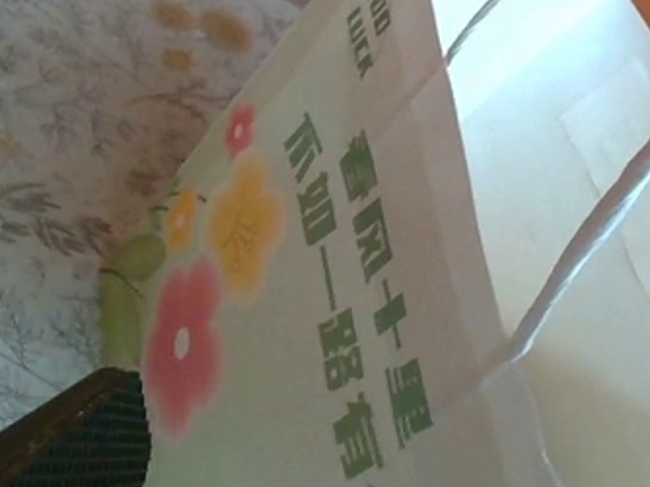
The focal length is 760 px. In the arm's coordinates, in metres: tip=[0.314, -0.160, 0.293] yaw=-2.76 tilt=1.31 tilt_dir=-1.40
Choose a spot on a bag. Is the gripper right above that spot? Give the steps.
Bag: pixel (411, 178)
Spot straight below the gripper: below the picture
Error right in the picture ≈ 0.031 m
Error up in the picture ≈ 0.087 m
Picture right, in the arm's axes = (cos(yaw), sin(yaw)) = (cos(-2.76), sin(-2.76)) = (-0.928, -0.372)
Picture up, in the arm's axes = (-sin(yaw), cos(yaw)) = (0.372, -0.928)
Move = error right × picture right + error up × picture up = 0.031 × (-0.928, -0.372) + 0.087 × (0.372, -0.928) = (0.004, -0.092) m
Goal = tip + move = (0.314, -0.160) + (0.004, -0.092) = (0.318, -0.252) m
Length of the move = √(0.004² + (-0.092)²) = 0.092 m
Lined up (within 0.02 m)? 0.092 ≥ 0.02, so no
